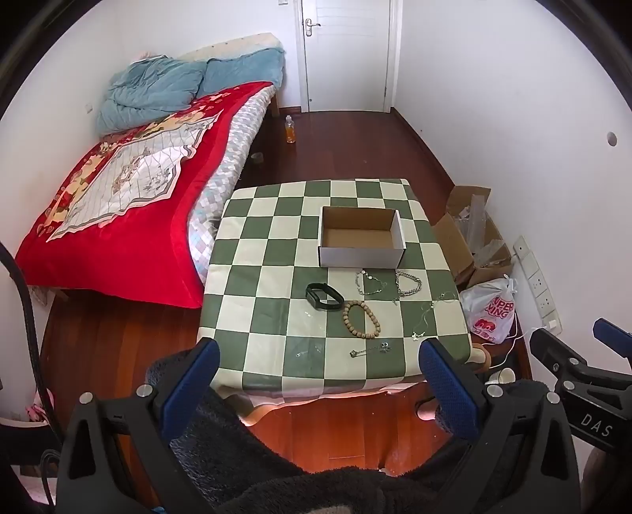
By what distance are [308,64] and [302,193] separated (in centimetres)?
199.6

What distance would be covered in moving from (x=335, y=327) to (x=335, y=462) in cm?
57.7

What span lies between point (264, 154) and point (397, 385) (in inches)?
68.89

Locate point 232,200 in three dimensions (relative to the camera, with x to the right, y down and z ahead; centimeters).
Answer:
(-26.0, -20.9, 69.4)

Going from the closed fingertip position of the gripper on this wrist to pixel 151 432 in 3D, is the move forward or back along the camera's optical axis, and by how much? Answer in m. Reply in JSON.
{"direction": "back", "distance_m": 0.084}

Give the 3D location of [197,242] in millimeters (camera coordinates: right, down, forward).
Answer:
(-328, -71, 609)

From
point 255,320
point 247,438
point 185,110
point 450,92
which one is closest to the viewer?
point 247,438

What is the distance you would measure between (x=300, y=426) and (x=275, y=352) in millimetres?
478

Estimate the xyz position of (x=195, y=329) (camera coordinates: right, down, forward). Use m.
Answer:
(-0.519, 0.263, 0.921)

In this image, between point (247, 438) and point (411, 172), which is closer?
point (247, 438)

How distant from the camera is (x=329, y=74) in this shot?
71.24 inches

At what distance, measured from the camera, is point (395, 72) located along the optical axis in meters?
1.739

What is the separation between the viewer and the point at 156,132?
45.82 inches

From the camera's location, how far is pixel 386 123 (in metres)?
1.983

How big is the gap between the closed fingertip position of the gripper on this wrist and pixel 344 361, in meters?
0.330

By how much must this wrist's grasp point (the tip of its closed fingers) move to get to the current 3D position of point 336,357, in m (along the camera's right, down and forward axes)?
(0.037, 0.131, 0.301)

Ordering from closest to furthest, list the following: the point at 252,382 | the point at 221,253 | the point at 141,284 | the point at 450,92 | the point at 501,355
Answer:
the point at 252,382 < the point at 221,253 < the point at 141,284 < the point at 501,355 < the point at 450,92

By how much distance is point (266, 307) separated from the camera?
19.49 inches

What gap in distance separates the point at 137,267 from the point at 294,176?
1.132 meters

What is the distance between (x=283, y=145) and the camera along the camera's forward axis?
5.714 feet

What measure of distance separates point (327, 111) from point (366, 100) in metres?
0.431

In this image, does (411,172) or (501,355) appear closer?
(501,355)

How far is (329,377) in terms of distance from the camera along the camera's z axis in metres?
0.411

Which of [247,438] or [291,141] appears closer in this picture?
[247,438]

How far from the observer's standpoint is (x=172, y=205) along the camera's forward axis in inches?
24.20

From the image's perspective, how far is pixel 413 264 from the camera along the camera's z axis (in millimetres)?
541

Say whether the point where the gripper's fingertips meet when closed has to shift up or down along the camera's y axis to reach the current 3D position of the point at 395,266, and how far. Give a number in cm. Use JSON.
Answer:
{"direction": "up", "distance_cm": 3.9}
